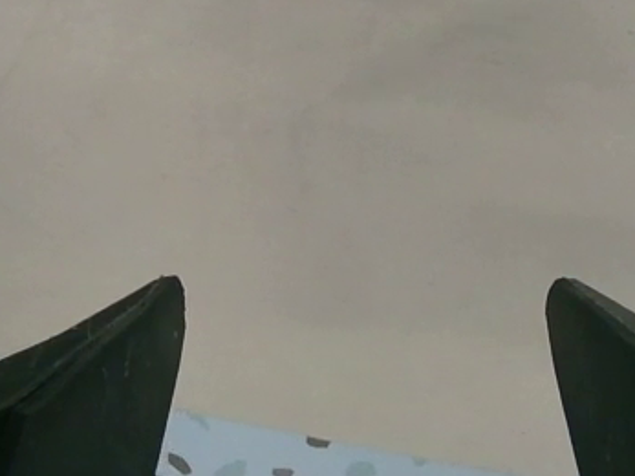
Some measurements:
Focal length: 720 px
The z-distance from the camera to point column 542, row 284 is 27.0 centimetres.
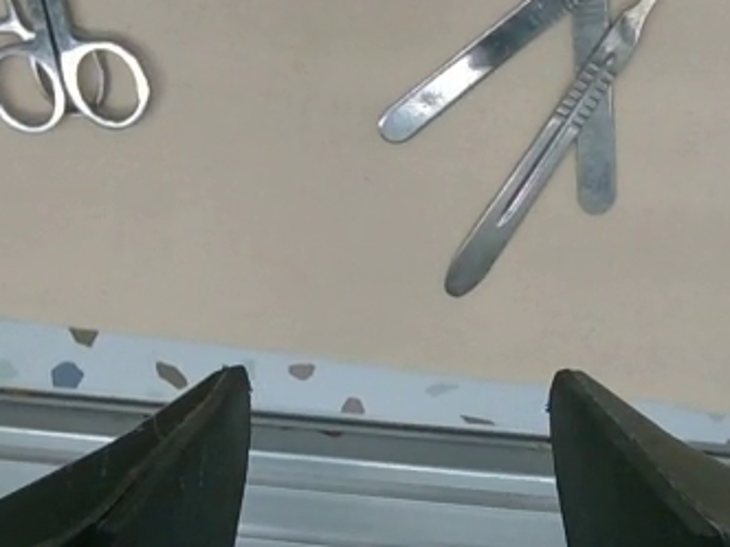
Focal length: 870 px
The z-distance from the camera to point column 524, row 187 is 27.5 centimetres.
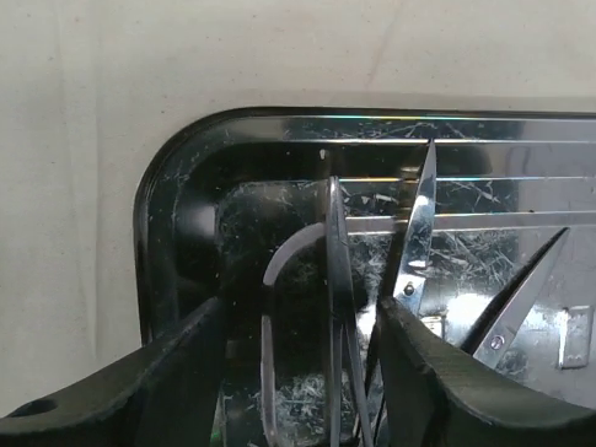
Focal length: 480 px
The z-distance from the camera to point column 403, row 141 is 15.0 centimetres.
